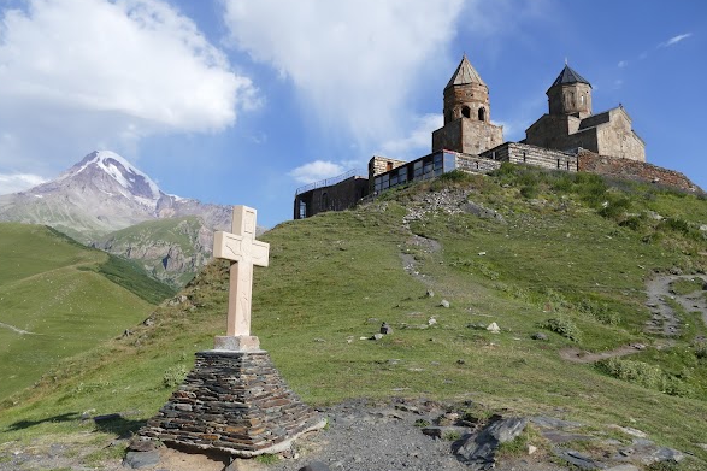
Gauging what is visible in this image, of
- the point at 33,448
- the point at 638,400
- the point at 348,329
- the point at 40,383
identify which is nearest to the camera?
the point at 33,448

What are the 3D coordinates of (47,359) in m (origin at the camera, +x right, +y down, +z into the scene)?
(-25.18, 10.22, 44.06)

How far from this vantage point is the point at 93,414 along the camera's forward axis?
13650 millimetres

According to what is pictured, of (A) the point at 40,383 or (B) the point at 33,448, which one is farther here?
(A) the point at 40,383

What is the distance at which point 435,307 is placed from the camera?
2362 centimetres

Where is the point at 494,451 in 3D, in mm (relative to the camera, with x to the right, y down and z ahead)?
(2240, 3429, 8570)

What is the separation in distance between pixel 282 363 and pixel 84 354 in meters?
16.7

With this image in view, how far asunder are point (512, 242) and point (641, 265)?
7.81 metres

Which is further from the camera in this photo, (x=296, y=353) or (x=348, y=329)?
(x=348, y=329)

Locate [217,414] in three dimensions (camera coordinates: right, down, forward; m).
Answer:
(-2.40, 3.16, 9.46)

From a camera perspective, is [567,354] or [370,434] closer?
[370,434]

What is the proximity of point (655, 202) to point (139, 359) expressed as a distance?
139 feet

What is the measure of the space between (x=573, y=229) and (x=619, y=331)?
1787cm

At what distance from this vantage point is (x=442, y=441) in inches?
378

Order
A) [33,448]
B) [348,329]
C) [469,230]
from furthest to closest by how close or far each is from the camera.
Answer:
[469,230]
[348,329]
[33,448]

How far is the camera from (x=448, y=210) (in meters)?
42.8

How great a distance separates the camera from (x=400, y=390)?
43.1ft

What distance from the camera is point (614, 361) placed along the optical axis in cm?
1724

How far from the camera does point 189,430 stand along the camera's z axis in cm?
950

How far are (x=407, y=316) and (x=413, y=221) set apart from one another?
64.2 ft

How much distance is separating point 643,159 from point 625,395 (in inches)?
2061

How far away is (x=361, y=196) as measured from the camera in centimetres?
5649

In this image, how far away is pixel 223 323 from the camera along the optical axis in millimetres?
26507
